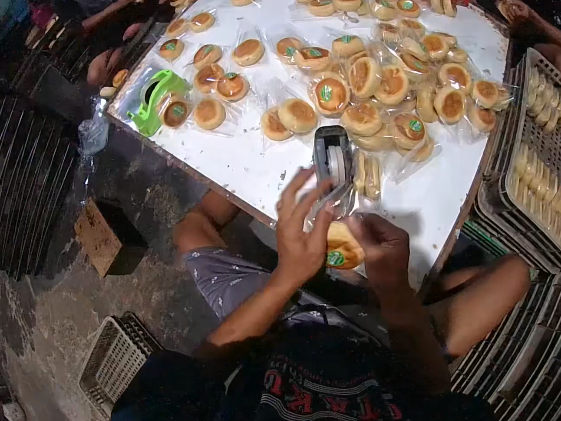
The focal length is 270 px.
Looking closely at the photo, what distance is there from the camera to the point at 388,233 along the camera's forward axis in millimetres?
323

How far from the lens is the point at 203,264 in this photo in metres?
0.58

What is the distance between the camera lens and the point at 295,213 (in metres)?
0.35

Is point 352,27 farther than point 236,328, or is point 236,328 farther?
point 352,27

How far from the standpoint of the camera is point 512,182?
0.44 meters

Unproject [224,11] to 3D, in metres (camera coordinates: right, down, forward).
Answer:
(-0.199, -0.693, 0.725)

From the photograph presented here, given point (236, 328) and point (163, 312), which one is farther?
point (163, 312)

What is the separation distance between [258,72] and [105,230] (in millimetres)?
712

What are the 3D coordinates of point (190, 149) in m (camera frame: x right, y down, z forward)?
(-0.247, -0.168, 0.691)

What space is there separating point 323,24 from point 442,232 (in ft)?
2.22

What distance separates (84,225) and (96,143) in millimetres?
441

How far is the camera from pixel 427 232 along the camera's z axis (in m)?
0.54

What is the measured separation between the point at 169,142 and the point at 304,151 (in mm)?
386

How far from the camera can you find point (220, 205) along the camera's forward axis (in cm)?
69.3

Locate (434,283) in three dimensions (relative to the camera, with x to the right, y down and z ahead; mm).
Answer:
(346, 163, 513)

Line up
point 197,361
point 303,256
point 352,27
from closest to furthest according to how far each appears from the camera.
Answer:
point 303,256 → point 352,27 → point 197,361

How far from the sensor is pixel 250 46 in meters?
0.66

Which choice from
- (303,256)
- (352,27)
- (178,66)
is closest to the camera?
(303,256)

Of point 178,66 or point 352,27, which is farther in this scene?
point 178,66

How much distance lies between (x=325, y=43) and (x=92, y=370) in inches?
61.09

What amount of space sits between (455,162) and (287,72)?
1.615 feet

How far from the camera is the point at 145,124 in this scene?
0.67 meters

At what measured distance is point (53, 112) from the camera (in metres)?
0.95
